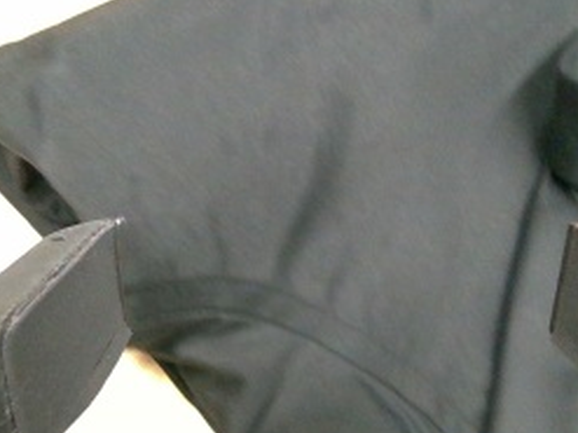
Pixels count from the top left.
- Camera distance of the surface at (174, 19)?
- approx. 216 millimetres
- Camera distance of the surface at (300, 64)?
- approx. 219 millimetres
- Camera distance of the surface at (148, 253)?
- approx. 167 millimetres
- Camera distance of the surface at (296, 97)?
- approx. 209 millimetres
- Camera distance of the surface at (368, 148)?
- approx. 206 millimetres
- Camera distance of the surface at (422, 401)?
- approx. 165 millimetres
